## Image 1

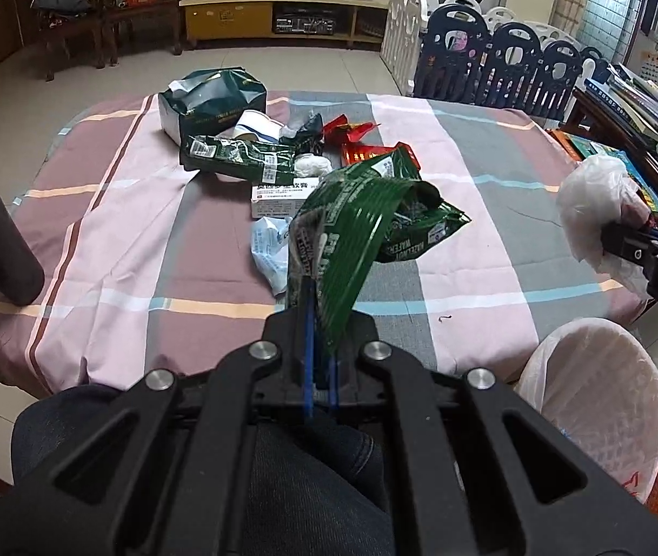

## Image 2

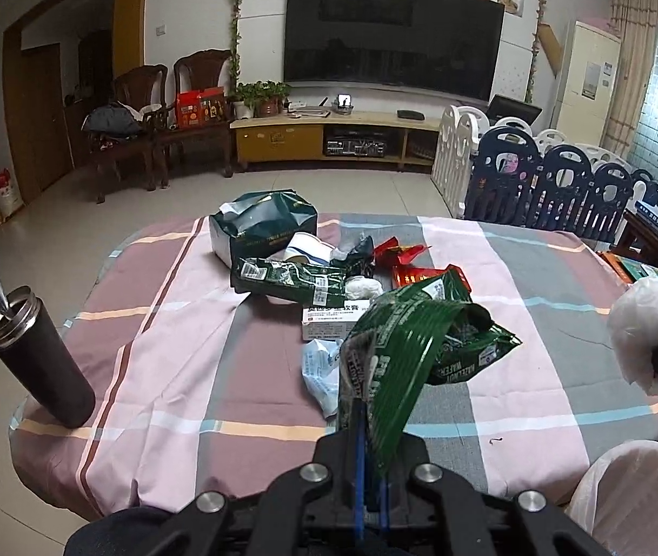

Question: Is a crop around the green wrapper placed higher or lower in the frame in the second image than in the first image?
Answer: lower

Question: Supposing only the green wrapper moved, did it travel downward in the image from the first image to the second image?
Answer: yes

